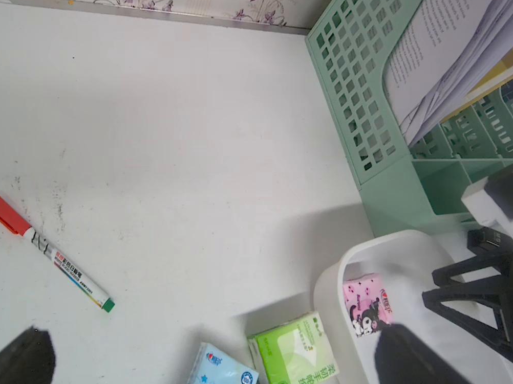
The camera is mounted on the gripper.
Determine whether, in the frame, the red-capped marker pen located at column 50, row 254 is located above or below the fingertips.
In the frame, the red-capped marker pen located at column 50, row 254 is above the fingertips.
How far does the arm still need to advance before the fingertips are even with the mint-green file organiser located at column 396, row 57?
352 mm along the approach axis.
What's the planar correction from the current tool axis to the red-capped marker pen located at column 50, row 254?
The alignment correction needed for the red-capped marker pen located at column 50, row 254 in gripper coordinates is 149 mm left and 132 mm down.
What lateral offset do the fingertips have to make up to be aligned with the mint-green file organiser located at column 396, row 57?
From here, 215 mm right.
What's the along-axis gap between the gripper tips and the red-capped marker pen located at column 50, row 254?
173 mm more.
